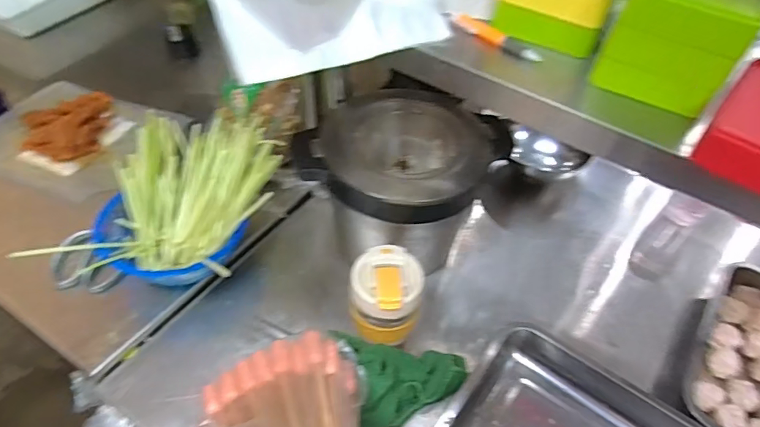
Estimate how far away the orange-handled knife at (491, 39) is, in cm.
52.4
